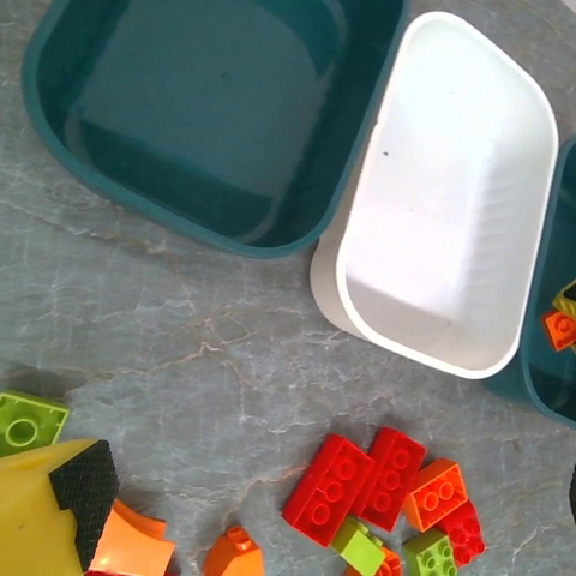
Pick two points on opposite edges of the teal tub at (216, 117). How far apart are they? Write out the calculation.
True span ≈ 17.5 cm
Edge pixels: (35, 129), (367, 129)
Span in pixels = 367 - 35 = 332 px
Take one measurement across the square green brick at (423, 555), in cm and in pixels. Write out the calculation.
True span ≈ 3.5 cm
Edge pixels: (406, 559), (451, 550)
Span in pixels = sqrt((451 - 406)^2 + (559 - 550)^2) = 46 px
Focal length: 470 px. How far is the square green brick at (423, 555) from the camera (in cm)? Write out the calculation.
Depth = focal length * true span / span in pixels = 470 * 3.5 / 46 = 35.8 cm
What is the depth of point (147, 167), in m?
0.284
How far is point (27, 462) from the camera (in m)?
0.079
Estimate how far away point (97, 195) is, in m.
0.273
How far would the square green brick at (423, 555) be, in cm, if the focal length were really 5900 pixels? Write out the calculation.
Depth = focal length * true span / span in pixels = 5900 * 3.5 / 46 = 448.9 cm
